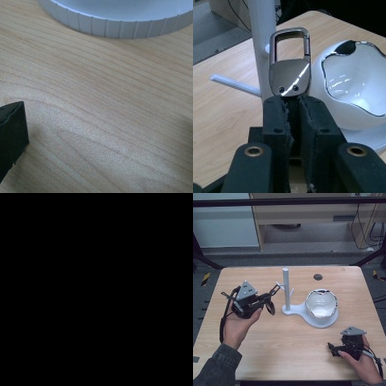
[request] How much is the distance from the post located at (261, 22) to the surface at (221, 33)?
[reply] 1.708 meters
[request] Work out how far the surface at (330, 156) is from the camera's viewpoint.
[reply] 0.081 meters
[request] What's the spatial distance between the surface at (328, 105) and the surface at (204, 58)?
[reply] 1.394 meters
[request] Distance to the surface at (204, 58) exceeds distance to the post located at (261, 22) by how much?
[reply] 1.334 meters
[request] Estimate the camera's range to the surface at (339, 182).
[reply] 0.076 meters
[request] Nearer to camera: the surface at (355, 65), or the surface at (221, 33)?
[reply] the surface at (355, 65)
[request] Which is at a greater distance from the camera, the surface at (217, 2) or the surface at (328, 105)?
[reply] the surface at (217, 2)
